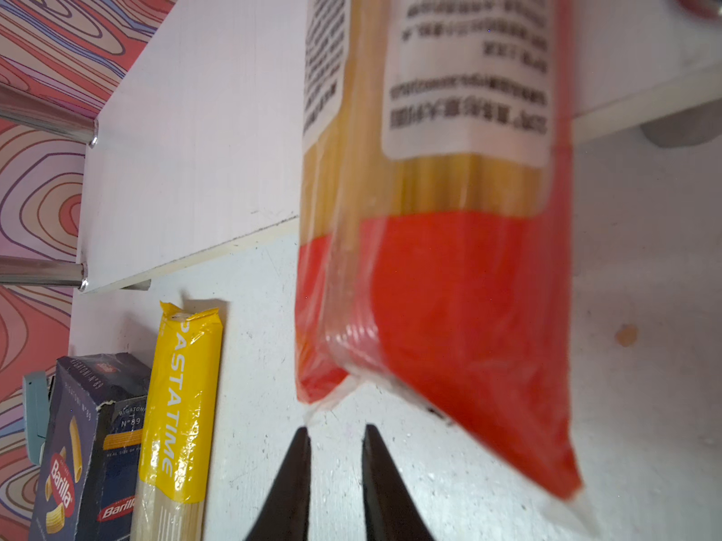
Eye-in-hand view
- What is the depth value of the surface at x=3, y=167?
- 20 inches.
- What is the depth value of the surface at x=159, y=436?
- 10 inches.
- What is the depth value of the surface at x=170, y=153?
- 8 inches.
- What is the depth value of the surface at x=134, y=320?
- 14 inches.
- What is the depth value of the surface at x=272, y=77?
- 6 inches.
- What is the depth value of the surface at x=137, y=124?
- 10 inches.
